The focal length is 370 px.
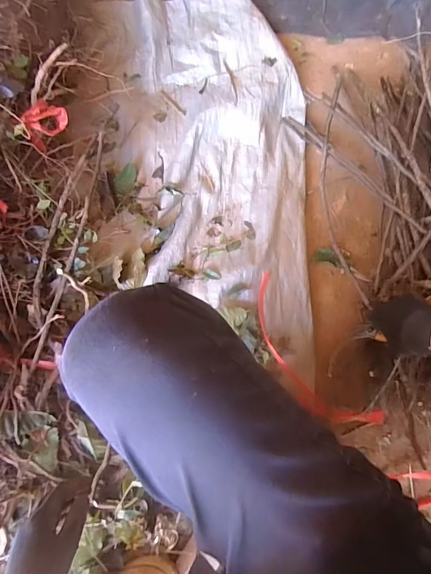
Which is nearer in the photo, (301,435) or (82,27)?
(301,435)

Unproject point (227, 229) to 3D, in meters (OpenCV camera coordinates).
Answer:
(0.026, -0.118, 0.743)

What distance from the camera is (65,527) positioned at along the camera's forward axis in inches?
17.05

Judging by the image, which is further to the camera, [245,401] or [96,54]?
[96,54]

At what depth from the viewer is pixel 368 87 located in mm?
726

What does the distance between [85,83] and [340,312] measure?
0.65 meters

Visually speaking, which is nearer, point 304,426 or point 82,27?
point 304,426

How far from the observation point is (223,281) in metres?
0.71

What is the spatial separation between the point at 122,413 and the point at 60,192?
46.6 cm

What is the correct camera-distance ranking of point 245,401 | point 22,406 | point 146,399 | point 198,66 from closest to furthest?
point 146,399 < point 245,401 < point 22,406 < point 198,66

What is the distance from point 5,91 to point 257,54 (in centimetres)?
46.6

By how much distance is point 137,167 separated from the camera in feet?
2.41

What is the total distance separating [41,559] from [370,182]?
0.76 meters

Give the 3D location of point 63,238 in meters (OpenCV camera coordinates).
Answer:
(-0.249, -0.081, 0.617)

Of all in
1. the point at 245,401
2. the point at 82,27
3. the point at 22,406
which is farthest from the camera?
the point at 82,27

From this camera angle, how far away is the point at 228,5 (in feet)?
2.34

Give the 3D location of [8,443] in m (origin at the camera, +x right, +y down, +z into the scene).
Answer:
(-0.313, 0.236, 0.583)

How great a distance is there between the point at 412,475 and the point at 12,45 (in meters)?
1.00

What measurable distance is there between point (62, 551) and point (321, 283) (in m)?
0.56

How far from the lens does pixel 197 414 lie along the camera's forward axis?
30.4 centimetres

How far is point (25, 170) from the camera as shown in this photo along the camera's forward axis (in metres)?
0.60

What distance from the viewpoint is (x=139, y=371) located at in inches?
11.49

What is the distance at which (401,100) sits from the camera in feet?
2.31
